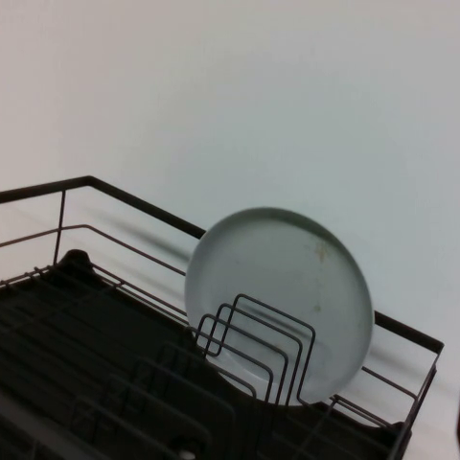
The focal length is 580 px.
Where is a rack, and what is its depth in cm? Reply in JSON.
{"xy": [65, 385], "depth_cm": 49.1}
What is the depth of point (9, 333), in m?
0.526
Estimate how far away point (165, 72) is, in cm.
64.1
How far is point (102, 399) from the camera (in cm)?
47.1
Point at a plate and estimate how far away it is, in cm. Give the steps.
Location: (270, 254)
Opposite edges: (223, 220), (335, 393)
Size in the image = √((335 - 223)² + (393 - 220)²) = 206 px
True size ≈ 19.3 cm
Distance from the camera = focal length × true size / size in the image = 580 × 19.3 / 206 = 54.3 cm
